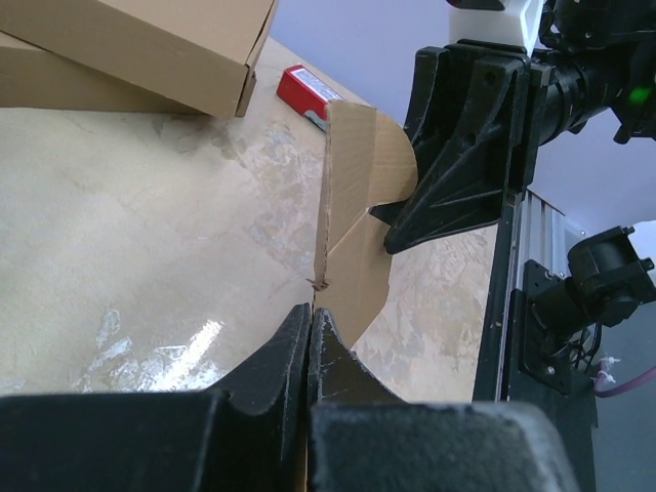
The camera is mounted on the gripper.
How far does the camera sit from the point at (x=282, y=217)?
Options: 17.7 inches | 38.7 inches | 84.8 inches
17.7 inches

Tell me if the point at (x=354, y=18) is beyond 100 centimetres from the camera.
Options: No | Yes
No

